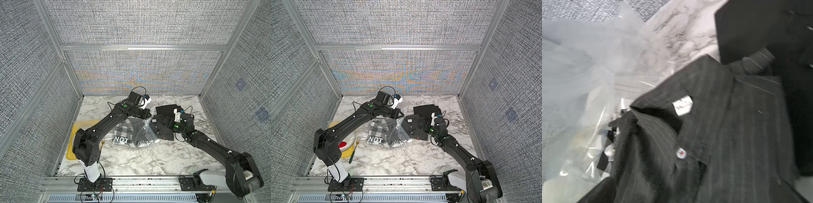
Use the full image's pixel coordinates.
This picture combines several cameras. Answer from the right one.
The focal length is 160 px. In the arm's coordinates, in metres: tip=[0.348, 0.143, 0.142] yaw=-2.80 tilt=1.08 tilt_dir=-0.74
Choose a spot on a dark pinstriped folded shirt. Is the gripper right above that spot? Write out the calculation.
Dark pinstriped folded shirt: pixel (716, 143)
Going straight down, the gripper lands at: (748, 184)
Offset right in the picture: about -0.029 m
Offset up in the picture: about 0.037 m
Picture right, in the arm's axes = (cos(yaw), sin(yaw)) = (cos(-2.80), sin(-2.80)) = (-0.942, -0.335)
Picture up, in the arm's axes = (-sin(yaw), cos(yaw)) = (0.335, -0.942)
Move = offset right * picture right + offset up * picture up = -0.029 * (-0.942, -0.335) + 0.037 * (0.335, -0.942) = (0.040, -0.025) m
Goal = tip + move = (0.348, 0.143) + (0.040, -0.025) = (0.388, 0.118) m
Distance to move = sqrt(0.040^2 + (-0.025)^2) = 0.047 m
Lined up (within 0.02 m)? 0.047 >= 0.02, so no
